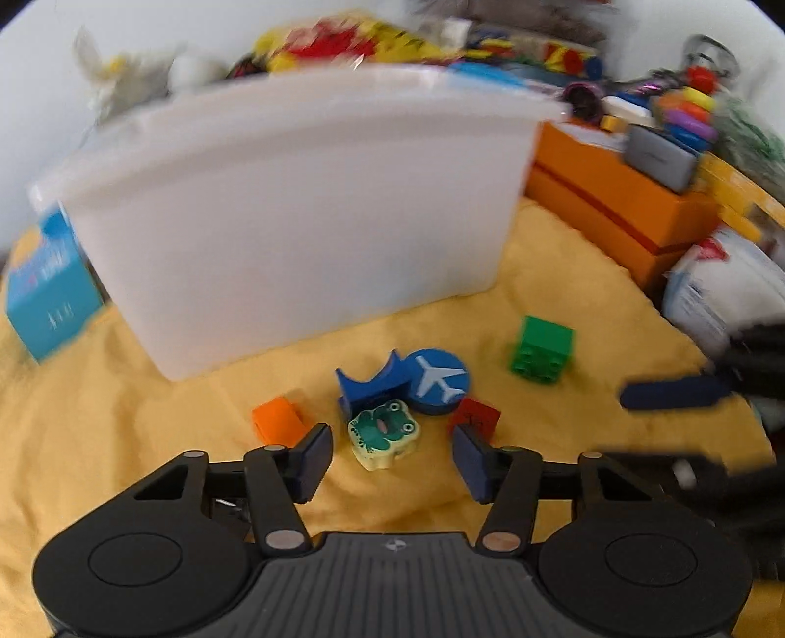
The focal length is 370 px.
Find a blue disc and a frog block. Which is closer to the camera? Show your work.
Blue disc: at (440, 375), depth ~ 18.8 cm
Frog block: at (385, 433), depth ~ 15.9 cm
Comparison: 15.9 < 18.8
Answer: frog block
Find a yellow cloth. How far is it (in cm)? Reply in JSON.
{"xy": [91, 419], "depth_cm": 15.4}
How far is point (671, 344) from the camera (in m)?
0.210
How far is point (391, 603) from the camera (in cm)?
4.5
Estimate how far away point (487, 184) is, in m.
0.178
